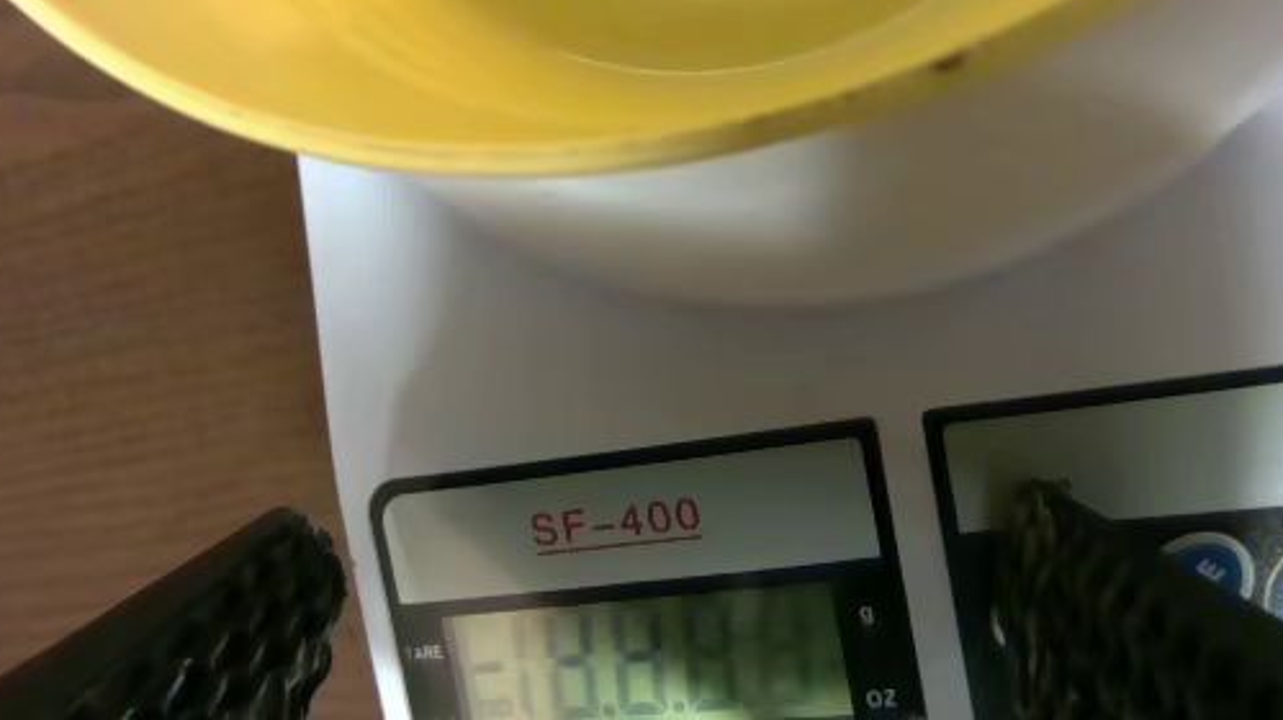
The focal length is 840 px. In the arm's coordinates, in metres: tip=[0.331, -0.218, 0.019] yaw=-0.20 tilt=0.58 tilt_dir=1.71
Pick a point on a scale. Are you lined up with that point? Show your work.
Scale: pixel (669, 500)
Going straight down, the gripper lands at: (675, 535)
Error right in the image ~ 0.000 m
Error up in the image ~ 0.005 m
Image right, in the arm's axes = (cos(yaw), sin(yaw)) = (cos(-0.20), sin(-0.20)) = (0.980, -0.199)
Image up, in the arm's axes = (-sin(yaw), cos(yaw)) = (0.199, 0.980)
Move = error right * image right + error up * image up = 0.000 * (0.980, -0.199) + 0.005 * (0.199, 0.980) = (0.001, 0.005) m
Goal = tip + move = (0.331, -0.218) + (0.001, 0.005) = (0.332, -0.213) m
Length of the move = sqrt(0.001**2 + 0.005**2) = 0.005 m
Lined up (within 0.02 m)? 0.005 < 0.02, so yes
